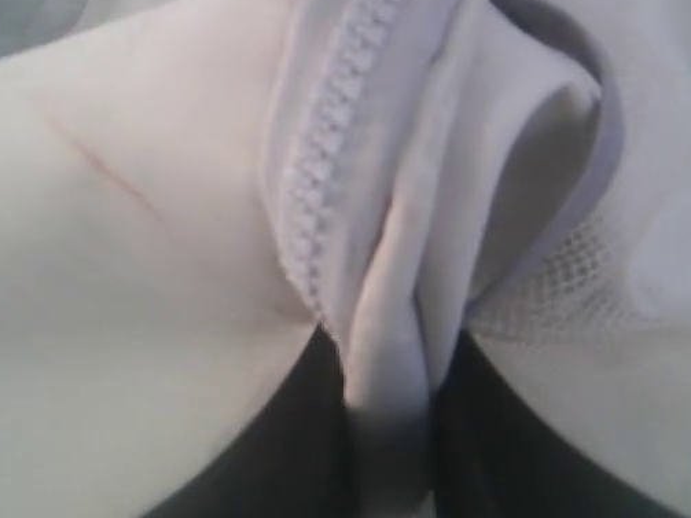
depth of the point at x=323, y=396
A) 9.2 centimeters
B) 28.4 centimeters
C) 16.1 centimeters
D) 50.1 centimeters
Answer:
A
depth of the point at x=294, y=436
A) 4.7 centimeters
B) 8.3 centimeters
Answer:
B
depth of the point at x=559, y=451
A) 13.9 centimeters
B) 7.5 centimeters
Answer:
B
